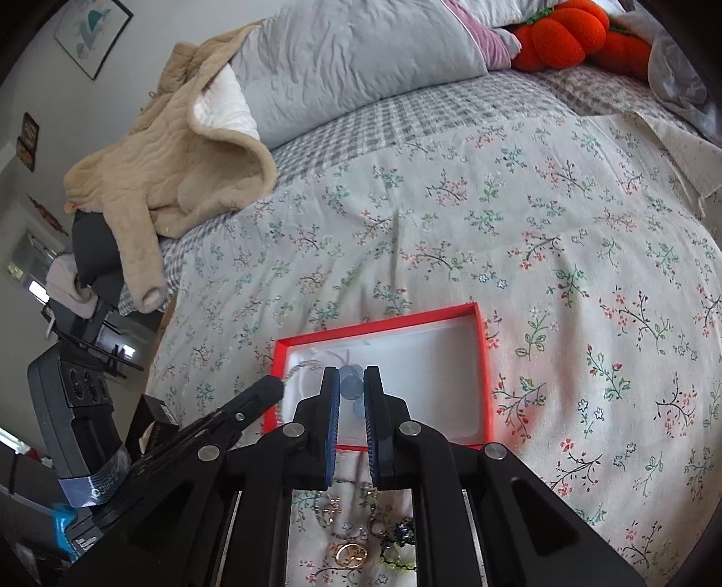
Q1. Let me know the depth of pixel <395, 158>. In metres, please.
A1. 0.35 m.

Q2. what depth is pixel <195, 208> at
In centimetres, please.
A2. 67 cm.

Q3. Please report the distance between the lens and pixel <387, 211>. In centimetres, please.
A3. 37 cm.

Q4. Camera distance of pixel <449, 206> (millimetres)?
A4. 321 mm.

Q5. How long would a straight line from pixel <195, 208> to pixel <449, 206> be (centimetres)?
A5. 69 cm.

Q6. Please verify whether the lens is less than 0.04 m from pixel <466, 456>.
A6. No.

